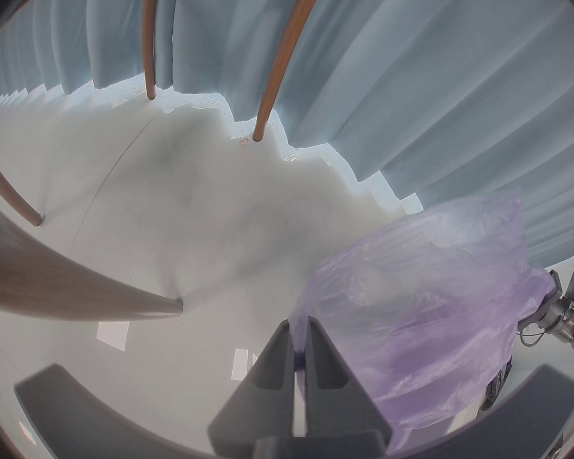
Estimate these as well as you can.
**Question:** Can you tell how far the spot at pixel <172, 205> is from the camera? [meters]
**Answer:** 0.305m

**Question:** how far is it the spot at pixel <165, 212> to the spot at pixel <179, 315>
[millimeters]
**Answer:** 184mm

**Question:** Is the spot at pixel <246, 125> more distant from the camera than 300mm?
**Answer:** Yes

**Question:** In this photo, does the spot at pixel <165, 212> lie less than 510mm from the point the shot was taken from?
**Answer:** Yes

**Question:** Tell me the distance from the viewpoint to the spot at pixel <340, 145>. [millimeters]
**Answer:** 442mm

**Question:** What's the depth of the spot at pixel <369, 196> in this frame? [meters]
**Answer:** 0.532m

